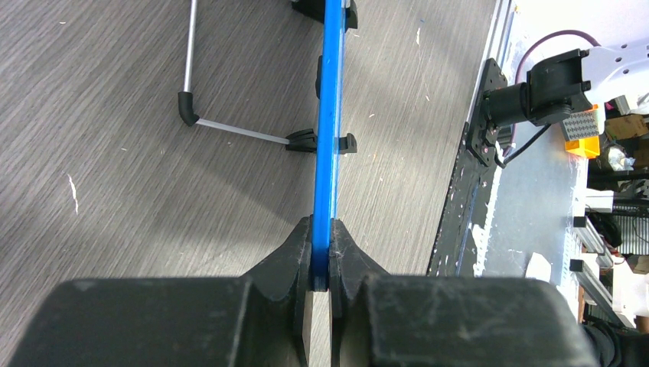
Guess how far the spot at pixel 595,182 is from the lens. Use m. Its depth is about 2.973 meters.
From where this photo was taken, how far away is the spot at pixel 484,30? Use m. Close to 0.601 meters.
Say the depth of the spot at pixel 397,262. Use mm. I'd estimate 399 millimeters.
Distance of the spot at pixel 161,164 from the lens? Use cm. Depth: 24.4 centimeters.
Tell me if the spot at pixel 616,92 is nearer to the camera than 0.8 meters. Yes.
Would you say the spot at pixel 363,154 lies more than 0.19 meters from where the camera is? Yes.
